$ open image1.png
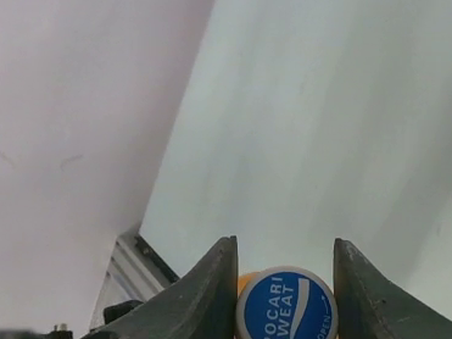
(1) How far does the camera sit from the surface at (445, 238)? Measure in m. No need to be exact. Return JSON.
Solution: {"estimate_m": 0.39}
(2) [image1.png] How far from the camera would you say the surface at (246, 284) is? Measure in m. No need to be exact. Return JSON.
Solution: {"estimate_m": 0.13}
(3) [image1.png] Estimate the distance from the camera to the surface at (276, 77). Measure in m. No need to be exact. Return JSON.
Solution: {"estimate_m": 0.60}
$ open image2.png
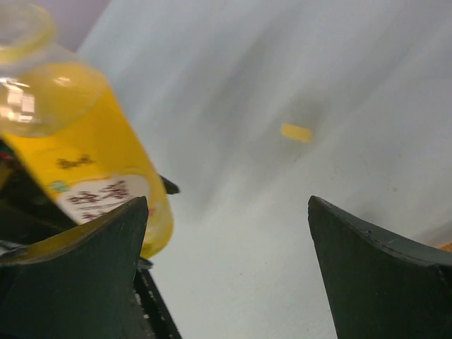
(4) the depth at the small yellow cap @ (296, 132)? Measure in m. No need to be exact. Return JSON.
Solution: {"estimate_m": 0.29}
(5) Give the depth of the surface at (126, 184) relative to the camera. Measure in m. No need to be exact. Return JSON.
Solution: {"estimate_m": 0.16}
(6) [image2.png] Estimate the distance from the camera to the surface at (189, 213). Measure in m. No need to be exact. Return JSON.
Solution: {"estimate_m": 0.34}
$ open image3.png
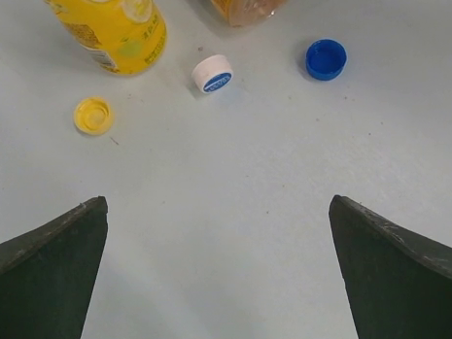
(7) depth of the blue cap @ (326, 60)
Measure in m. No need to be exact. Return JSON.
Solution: {"estimate_m": 0.30}
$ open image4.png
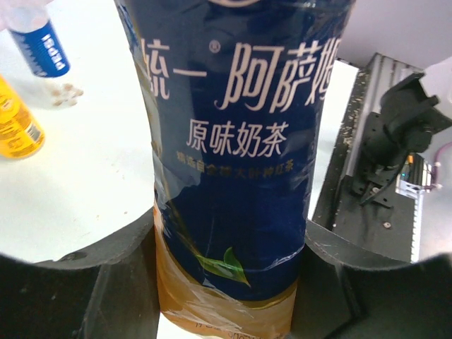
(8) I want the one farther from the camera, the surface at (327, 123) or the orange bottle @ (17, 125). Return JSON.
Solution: {"estimate": "surface at (327, 123)"}
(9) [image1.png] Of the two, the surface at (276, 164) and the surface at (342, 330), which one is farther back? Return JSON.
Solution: {"estimate": "surface at (276, 164)"}
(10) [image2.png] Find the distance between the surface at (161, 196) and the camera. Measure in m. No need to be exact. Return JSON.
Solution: {"estimate_m": 0.21}
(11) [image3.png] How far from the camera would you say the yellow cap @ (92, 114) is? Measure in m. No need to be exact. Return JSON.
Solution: {"estimate_m": 0.31}
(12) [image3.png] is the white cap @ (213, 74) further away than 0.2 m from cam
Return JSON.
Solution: {"estimate": true}
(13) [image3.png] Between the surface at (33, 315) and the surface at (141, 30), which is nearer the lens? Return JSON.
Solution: {"estimate": "surface at (33, 315)"}
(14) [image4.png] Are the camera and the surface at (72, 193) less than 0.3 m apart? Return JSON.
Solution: {"estimate": false}
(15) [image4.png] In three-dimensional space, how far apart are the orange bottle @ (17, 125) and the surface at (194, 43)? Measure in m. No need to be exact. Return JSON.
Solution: {"estimate_m": 0.43}
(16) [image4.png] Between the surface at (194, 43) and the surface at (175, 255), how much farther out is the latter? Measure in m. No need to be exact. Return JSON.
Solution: {"estimate_m": 0.03}
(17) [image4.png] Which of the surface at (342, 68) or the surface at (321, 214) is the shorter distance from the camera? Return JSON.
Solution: {"estimate": "surface at (321, 214)"}
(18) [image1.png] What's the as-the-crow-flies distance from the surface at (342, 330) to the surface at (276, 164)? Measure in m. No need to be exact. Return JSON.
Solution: {"estimate_m": 0.46}
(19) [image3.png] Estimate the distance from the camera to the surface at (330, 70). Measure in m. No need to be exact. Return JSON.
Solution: {"estimate_m": 0.29}
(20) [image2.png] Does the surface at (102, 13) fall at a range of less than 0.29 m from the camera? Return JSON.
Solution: {"estimate": false}
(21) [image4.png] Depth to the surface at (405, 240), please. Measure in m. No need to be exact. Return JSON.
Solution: {"estimate_m": 0.41}
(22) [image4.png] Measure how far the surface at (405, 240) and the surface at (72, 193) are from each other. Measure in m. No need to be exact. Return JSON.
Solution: {"estimate_m": 0.50}
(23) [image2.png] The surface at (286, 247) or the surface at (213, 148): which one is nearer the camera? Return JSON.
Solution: {"estimate": "surface at (286, 247)"}
